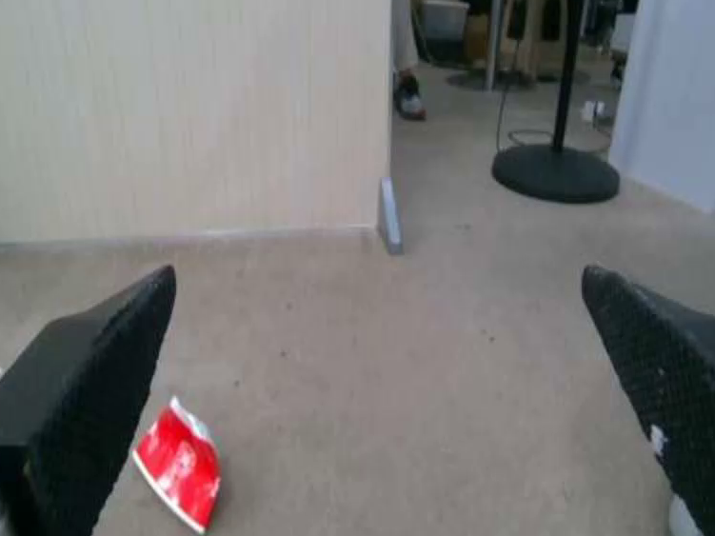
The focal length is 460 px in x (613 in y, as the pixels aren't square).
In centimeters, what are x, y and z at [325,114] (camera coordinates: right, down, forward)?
(-8.1, -28.4, 114.6)

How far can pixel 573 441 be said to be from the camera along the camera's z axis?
27.49 inches

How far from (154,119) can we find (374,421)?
0.785 metres

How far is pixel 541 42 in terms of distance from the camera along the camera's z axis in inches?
127.34

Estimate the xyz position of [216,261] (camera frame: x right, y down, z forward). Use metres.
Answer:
(-0.341, -0.013, 1.110)

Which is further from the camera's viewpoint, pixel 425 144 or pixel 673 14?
pixel 425 144

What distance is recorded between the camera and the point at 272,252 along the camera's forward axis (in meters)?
1.142

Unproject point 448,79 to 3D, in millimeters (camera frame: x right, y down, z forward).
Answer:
(598, -932, 3093)

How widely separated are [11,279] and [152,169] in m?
0.367

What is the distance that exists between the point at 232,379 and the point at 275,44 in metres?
0.605

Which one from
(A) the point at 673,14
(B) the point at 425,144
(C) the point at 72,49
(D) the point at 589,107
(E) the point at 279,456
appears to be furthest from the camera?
(D) the point at 589,107

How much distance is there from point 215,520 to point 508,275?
0.765 m

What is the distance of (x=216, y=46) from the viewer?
1058 mm

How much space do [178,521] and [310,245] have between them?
26.92 inches

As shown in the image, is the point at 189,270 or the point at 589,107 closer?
the point at 189,270

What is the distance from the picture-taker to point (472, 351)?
0.861 m

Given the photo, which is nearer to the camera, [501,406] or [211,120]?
[501,406]

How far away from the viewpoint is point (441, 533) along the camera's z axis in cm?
57.3

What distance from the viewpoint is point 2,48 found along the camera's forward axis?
100.6cm

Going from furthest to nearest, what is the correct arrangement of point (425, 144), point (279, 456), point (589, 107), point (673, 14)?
point (589, 107)
point (425, 144)
point (673, 14)
point (279, 456)

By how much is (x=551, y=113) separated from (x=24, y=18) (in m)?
2.256

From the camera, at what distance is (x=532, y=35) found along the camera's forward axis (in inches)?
123.48

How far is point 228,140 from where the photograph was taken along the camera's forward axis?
1.144m
